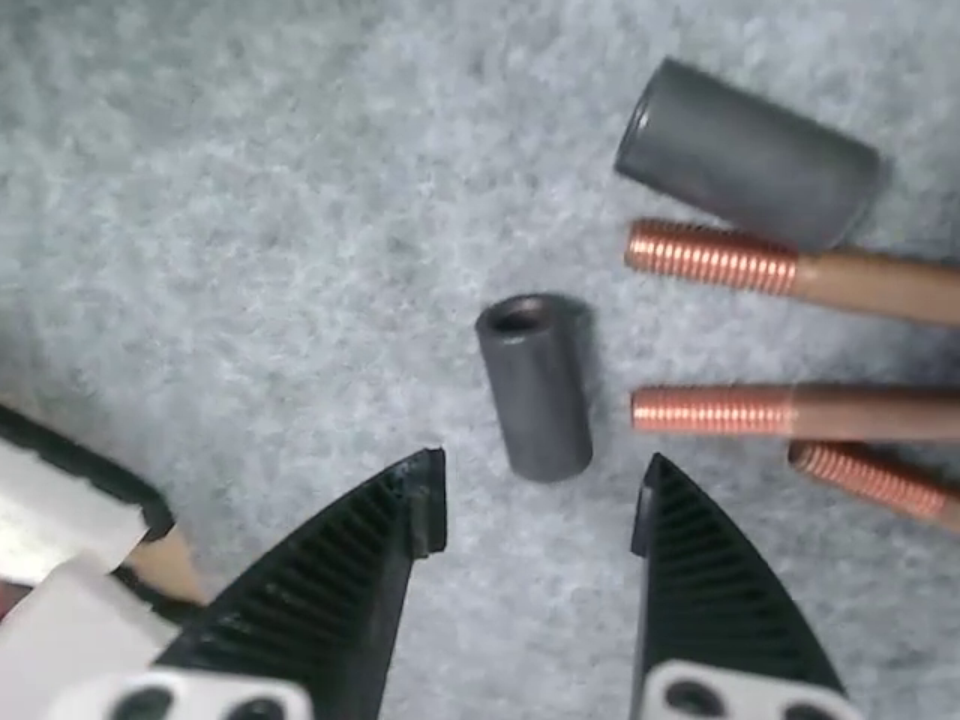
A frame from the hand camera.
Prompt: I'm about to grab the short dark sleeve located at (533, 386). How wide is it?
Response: 0.019 m

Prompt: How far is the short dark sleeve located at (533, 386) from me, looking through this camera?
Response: 0.133 m

